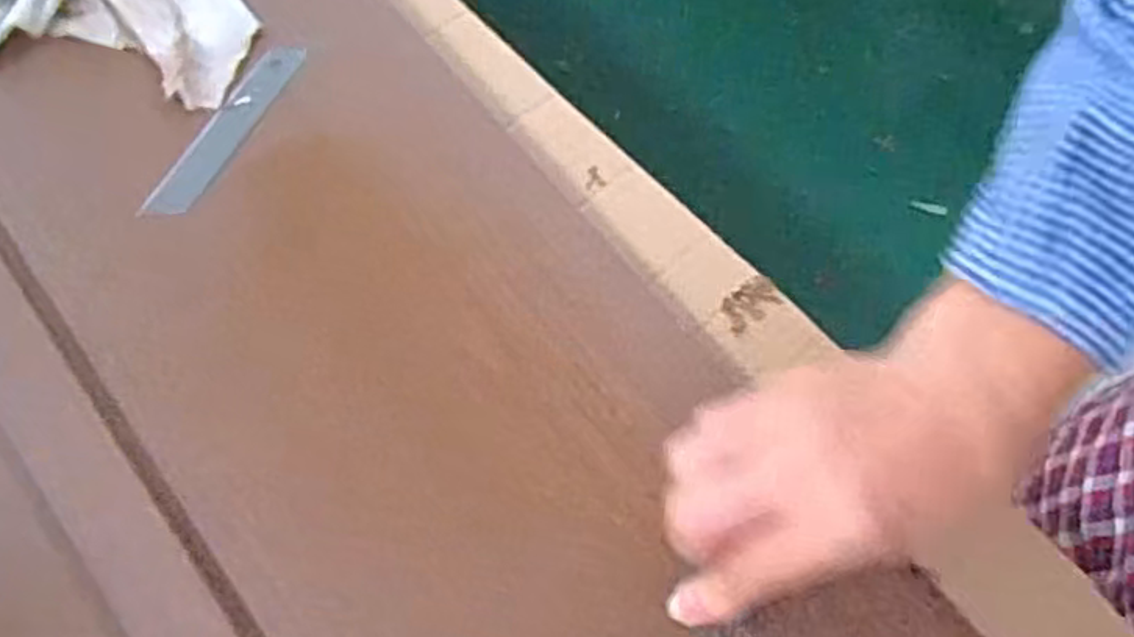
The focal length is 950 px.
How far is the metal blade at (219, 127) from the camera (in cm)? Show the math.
Edge pixels: (293, 48), (160, 215)
Real size ≈ 9.5 cm
Size in pixels = √((293 − 160)² + (215 − 48)²) = 213 px
Distance from the camera = focal length × real size ÷ size in pixels = 950 × 9.5 ÷ 213 = 42.4 cm
